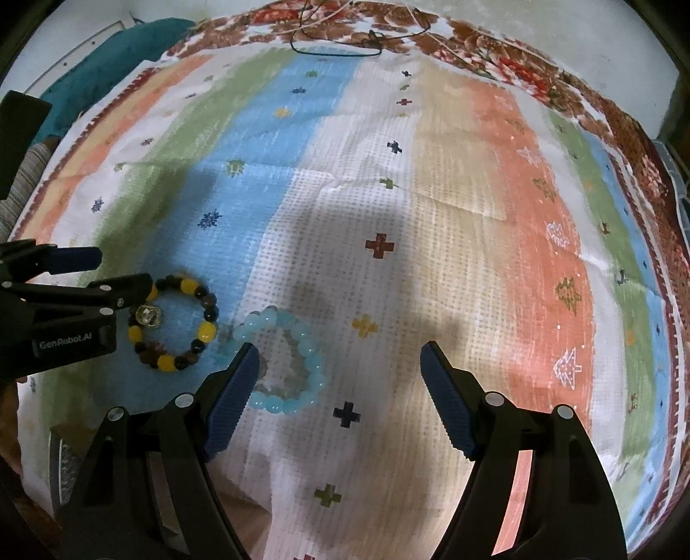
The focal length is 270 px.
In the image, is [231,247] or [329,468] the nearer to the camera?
[329,468]

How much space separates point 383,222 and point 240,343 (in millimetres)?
132

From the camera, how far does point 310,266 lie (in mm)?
181

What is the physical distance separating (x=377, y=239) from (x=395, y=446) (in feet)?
0.460

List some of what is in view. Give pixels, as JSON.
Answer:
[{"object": "pale blue beaded bracelet", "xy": [289, 362]}, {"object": "brown floral cloth", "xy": [495, 47]}, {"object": "thin dark cord", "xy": [338, 54]}, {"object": "clear glassy ring", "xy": [147, 316]}, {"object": "yellow-and-dark beaded bracelet", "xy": [181, 327]}]

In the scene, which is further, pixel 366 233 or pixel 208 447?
pixel 366 233

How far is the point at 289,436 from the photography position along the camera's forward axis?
0.137m

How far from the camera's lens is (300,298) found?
172mm

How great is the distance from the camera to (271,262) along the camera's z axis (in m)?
0.181

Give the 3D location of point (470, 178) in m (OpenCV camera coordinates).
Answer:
(0.123, -0.101, 0.225)

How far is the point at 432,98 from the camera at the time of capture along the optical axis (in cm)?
29.2

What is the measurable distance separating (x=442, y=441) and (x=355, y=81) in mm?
422

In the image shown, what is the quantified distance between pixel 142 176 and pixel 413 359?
0.325 meters

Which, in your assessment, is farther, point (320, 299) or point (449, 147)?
point (449, 147)

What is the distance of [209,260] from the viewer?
182mm

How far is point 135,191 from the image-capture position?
0.689ft

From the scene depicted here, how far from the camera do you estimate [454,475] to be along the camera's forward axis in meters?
0.125

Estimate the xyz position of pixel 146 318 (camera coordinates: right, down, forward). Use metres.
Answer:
(-0.150, 0.028, 0.159)
